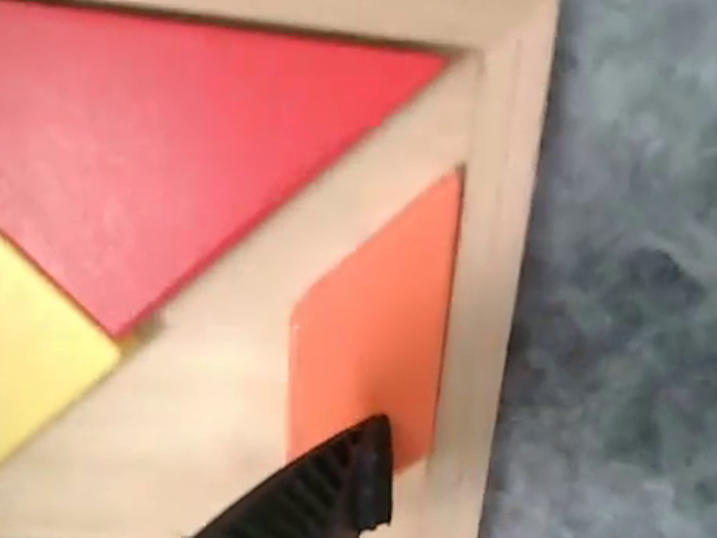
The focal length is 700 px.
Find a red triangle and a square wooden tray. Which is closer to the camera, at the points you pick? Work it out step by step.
Red triangle: pixel (123, 142), depth ≈ 10.2 cm
Square wooden tray: pixel (53, 537), depth ≈ 13.8 cm
Depths: 10.2 < 13.8
Closer to the camera: red triangle
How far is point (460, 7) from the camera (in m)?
0.10
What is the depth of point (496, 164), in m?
0.10
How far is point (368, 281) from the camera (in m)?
0.11
